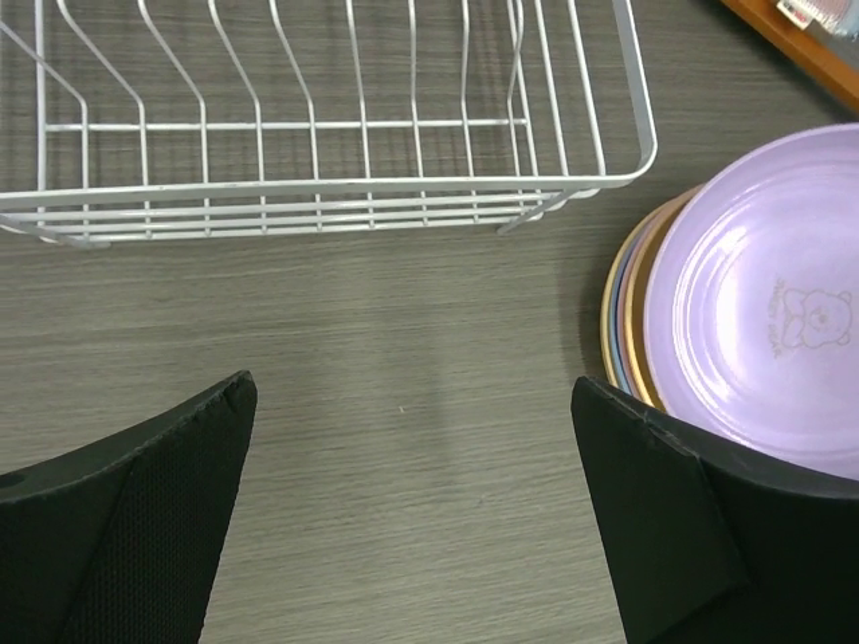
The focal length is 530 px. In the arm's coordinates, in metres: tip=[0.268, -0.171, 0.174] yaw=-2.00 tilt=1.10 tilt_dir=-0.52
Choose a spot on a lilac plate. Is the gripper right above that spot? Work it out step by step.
Lilac plate: pixel (753, 334)
Going straight down, the gripper lands at: (370, 415)
Offset right in the image ≈ 0.209 m
Offset up in the image ≈ 0.044 m
Image right, in the arm's axes = (cos(yaw), sin(yaw)) = (cos(-2.00), sin(-2.00)) = (-0.416, -0.909)
Image up, in the arm's axes = (-sin(yaw), cos(yaw)) = (0.909, -0.416)
Move = offset right × image right + offset up × image up = 0.209 × (-0.416, -0.909) + 0.044 × (0.909, -0.416) = (-0.047, -0.208) m
New position = tip + move = (0.268, -0.171) + (-0.047, -0.208) = (0.221, -0.379) m
Length of the move = √((-0.047)² + (-0.208)²) = 0.213 m
Lined up (within 0.02 m)? 0.213 ≥ 0.02, so no
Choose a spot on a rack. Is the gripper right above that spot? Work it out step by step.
Rack: pixel (185, 120)
Going straight down, the gripper lands at: (370, 415)
Offset right in the image ≈ -0.113 m
Offset up in the image ≈ 0.170 m
Image right, in the arm's axes = (cos(yaw), sin(yaw)) = (cos(-2.00), sin(-2.00)) = (-0.416, -0.909)
Image up, in the arm's axes = (-sin(yaw), cos(yaw)) = (0.909, -0.416)
Move = offset right × image right + offset up × image up = -0.113 × (-0.416, -0.909) + 0.170 × (0.909, -0.416) = (0.202, 0.032) m
New position = tip + move = (0.268, -0.171) + (0.202, 0.032) = (0.470, -0.139) m
Length of the move = √(0.202² + 0.032²) = 0.205 m
Lined up (within 0.02 m)? 0.205 ≥ 0.02, so no
